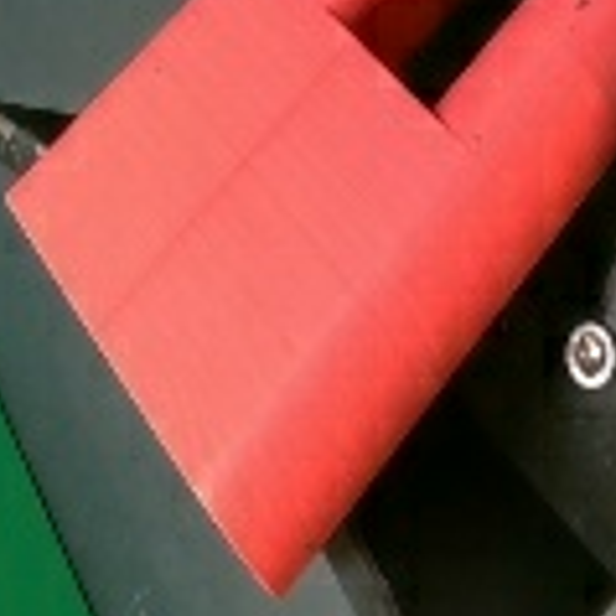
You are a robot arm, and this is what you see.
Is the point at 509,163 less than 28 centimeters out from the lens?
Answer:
Yes
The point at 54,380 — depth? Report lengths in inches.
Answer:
10.5 inches
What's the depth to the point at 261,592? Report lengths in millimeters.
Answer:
215 millimeters
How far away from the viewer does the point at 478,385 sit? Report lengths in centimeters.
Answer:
16.5 centimeters
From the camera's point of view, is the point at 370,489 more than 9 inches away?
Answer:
No
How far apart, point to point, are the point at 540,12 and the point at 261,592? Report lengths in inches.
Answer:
5.5 inches
